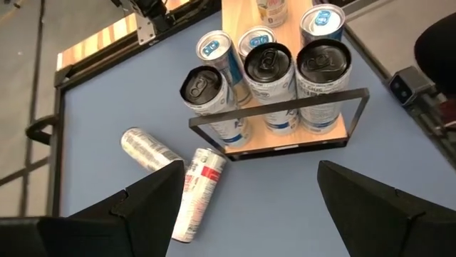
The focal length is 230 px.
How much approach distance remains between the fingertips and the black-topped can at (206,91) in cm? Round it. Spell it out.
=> seventeen centimetres
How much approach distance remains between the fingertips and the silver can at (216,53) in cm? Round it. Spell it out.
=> twenty-four centimetres
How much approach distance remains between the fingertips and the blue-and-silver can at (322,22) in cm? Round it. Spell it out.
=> twenty-one centimetres
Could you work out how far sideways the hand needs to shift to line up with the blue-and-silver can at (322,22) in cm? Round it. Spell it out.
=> right by ten centimetres
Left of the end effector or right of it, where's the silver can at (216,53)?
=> left
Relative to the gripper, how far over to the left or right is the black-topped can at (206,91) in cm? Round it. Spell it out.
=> left by four centimetres
